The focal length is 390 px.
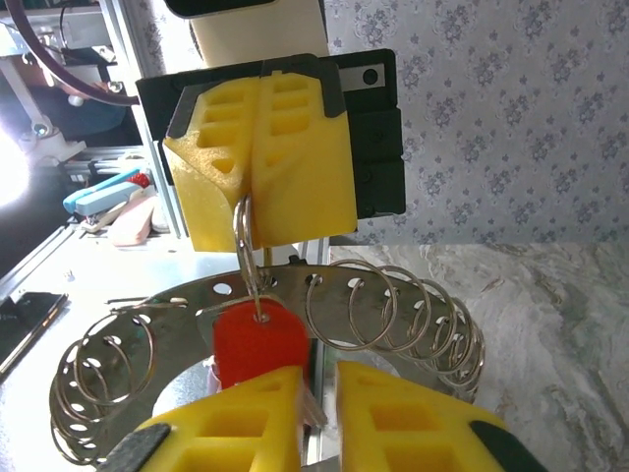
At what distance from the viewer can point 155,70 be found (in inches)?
24.25

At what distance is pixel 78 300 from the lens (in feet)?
2.057

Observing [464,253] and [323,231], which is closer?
[323,231]

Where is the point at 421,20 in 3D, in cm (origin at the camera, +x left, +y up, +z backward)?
(-15.6, 32.0, -56.3)

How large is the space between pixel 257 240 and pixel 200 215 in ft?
0.059

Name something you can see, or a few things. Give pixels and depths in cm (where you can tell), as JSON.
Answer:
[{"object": "key", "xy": [257, 339], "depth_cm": 10.3}, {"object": "keyring", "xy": [182, 300]}]

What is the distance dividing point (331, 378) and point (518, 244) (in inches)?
17.31

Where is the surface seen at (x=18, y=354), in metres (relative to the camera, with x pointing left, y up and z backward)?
(0.416, -0.165, -0.531)

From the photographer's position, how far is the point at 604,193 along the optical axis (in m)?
0.695

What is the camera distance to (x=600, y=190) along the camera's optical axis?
0.692 meters

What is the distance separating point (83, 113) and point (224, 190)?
125.9cm

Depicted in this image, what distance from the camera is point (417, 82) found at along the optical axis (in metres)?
0.610

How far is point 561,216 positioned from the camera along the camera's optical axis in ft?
2.383

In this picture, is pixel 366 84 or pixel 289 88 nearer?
pixel 289 88

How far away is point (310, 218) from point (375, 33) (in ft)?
1.886

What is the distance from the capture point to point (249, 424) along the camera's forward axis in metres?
0.072

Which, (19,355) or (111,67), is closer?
(19,355)

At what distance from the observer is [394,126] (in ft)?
0.502
